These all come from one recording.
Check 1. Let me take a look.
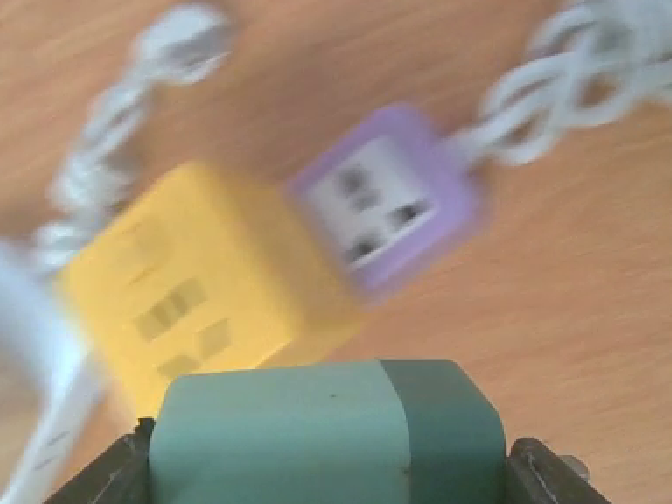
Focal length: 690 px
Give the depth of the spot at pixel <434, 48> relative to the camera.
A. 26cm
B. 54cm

A.

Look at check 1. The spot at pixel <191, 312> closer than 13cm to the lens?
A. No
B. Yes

A.

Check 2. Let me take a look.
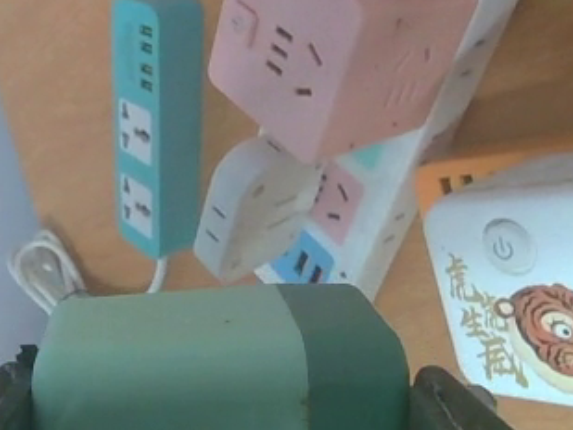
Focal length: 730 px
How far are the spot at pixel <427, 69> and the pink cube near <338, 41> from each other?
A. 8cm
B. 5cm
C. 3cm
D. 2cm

B.

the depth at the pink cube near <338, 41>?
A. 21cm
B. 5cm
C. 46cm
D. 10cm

A.

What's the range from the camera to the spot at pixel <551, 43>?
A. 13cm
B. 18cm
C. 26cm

C.

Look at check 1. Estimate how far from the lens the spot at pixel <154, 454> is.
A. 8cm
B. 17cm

A.

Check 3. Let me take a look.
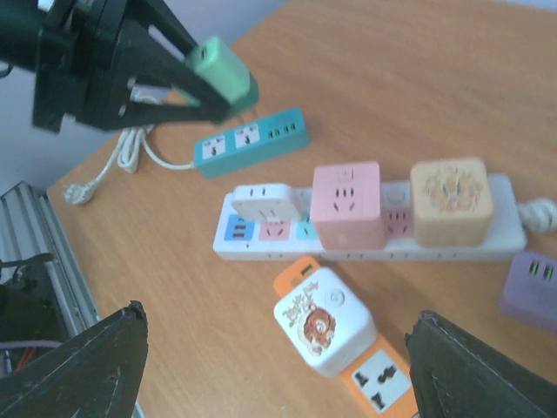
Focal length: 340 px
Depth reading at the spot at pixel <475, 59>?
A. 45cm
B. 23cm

A.

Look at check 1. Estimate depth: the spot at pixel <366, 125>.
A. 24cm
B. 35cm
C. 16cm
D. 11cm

A.

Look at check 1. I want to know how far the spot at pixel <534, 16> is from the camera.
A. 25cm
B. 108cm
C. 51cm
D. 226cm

A.

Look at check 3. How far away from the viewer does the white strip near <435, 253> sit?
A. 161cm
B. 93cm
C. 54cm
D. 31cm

D.

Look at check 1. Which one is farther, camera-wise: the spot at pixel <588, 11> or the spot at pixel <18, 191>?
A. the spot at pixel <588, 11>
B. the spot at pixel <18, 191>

B.

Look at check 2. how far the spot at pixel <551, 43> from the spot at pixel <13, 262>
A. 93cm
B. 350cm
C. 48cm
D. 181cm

C.

